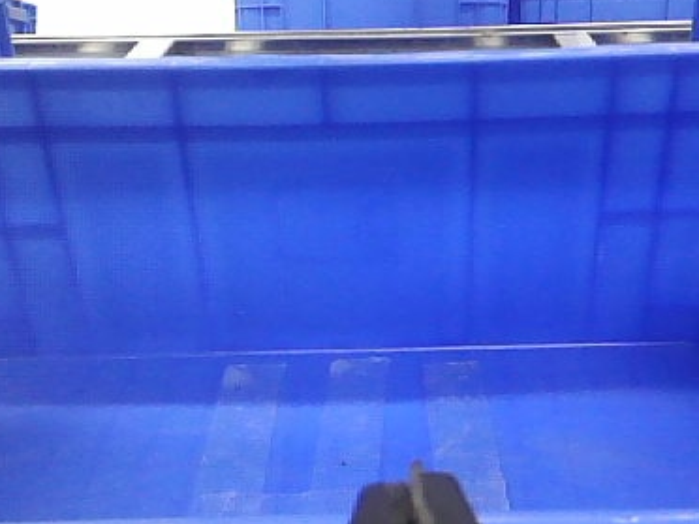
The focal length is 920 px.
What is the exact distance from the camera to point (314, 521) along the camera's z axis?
161 millimetres

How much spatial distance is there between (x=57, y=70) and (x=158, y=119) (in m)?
0.05

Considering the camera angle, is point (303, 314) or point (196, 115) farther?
point (303, 314)

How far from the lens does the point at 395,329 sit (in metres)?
0.49

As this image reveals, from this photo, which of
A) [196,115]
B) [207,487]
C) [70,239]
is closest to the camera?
[207,487]

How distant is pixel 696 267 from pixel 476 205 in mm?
120

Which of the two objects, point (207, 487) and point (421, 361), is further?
point (421, 361)

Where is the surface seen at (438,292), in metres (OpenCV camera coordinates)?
(0.046, 0.016, 0.479)

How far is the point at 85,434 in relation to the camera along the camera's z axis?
1.467 ft

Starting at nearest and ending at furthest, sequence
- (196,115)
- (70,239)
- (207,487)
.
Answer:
(207,487)
(196,115)
(70,239)

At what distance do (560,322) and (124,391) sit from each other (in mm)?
229

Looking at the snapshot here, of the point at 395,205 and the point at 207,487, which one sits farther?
the point at 395,205

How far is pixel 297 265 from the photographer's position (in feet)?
1.55

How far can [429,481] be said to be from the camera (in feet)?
0.36

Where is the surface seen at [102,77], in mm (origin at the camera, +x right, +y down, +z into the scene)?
(-112, -84, 433)

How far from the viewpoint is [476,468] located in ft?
1.35

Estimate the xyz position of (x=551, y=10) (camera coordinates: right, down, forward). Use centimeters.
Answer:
(38.0, -47.2, 174.7)

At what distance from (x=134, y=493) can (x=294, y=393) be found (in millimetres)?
96

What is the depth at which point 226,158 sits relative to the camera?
0.45m

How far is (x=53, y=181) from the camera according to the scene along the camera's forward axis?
0.46 m

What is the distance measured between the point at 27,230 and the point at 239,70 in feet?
0.45

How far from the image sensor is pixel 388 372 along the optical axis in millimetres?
481

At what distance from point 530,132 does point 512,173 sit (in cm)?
2.2
